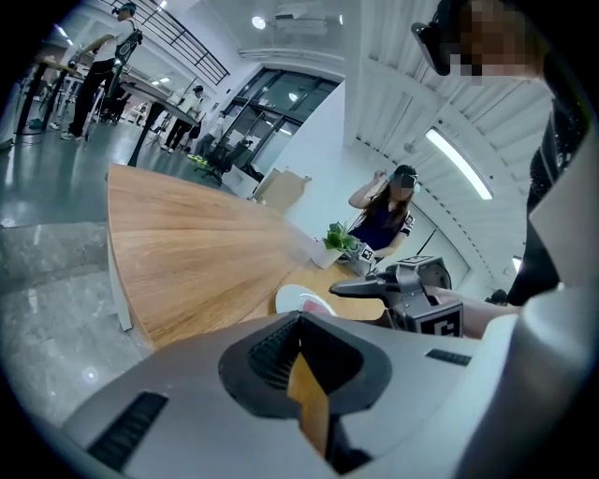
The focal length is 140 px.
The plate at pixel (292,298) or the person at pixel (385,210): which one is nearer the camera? the plate
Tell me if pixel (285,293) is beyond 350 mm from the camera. nope
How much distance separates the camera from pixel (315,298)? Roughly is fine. ~298 mm
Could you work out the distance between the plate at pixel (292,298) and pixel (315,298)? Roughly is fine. ~70 mm
